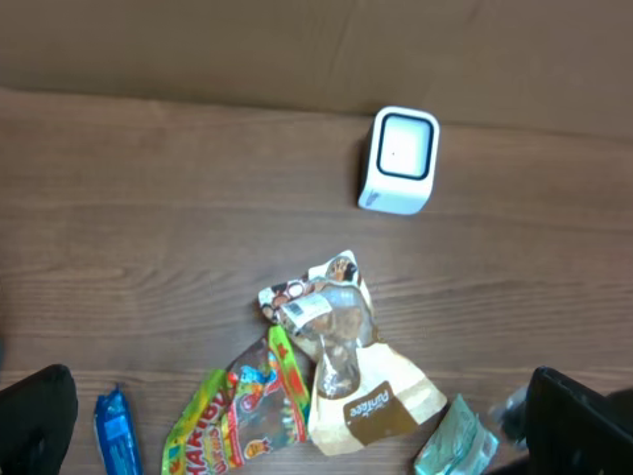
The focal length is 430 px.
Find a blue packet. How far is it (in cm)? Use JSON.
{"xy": [114, 421], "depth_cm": 43.4}
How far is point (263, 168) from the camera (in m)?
0.609
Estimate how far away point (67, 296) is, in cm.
51.1
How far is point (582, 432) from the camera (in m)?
0.070
